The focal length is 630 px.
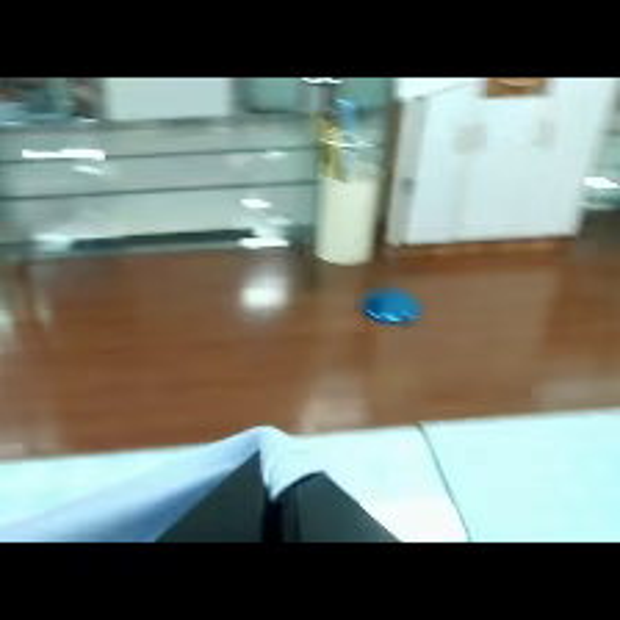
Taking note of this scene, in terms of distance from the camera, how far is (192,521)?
0.14 meters

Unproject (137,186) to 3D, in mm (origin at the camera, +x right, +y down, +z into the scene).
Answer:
(-367, -438, 1763)

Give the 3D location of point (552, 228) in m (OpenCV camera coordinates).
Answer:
(0.823, -0.338, 1.849)

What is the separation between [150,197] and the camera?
5.850ft

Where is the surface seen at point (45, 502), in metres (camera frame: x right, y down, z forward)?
(-0.306, 0.216, 0.868)

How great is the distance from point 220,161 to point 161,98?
0.728 ft

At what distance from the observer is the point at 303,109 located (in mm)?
1698

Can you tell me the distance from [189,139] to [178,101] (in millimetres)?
101

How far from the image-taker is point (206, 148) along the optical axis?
1.73 metres

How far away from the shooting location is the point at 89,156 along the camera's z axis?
1.70 metres

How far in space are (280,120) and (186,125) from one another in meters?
0.25

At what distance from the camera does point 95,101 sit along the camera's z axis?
1631 mm

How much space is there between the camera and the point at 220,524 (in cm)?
13.8

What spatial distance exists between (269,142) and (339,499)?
1692 millimetres

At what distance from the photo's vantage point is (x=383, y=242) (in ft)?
5.92

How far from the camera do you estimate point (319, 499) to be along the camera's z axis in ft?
0.51

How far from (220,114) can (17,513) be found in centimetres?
119.9
